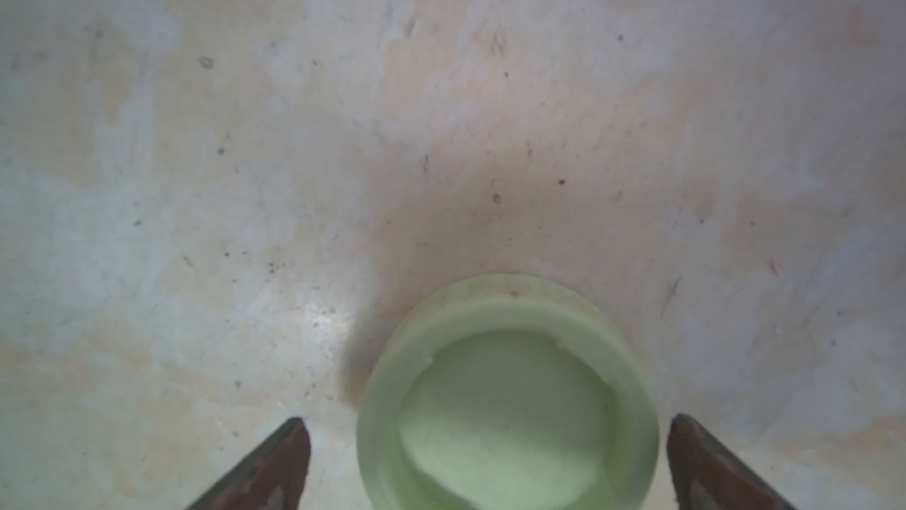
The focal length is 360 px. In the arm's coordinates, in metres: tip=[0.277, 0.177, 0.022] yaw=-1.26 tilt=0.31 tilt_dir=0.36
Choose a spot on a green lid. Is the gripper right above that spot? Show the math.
Green lid: at (508, 400)
Going straight down, the gripper lands at: (493, 406)
Gap right in the picture ≈ 0.005 m
Gap up in the picture ≈ 0.002 m
Picture right, in the arm's axes = (cos(yaw), sin(yaw)) = (cos(-1.26), sin(-1.26)) = (0.306, -0.952)
Picture up, in the arm's axes = (-sin(yaw), cos(yaw)) = (0.952, 0.306)
Move = gap right × picture right + gap up × picture up = 0.005 × (0.306, -0.952) + 0.002 × (0.952, 0.306) = (0.003, -0.004) m
Target = tip + move = (0.277, 0.177) + (0.003, -0.004) = (0.280, 0.173) m
Length of the move = √(0.003² + (-0.004)²) = 0.005 m
Lined up (within 0.02 m)? 0.005 < 0.02, so yes
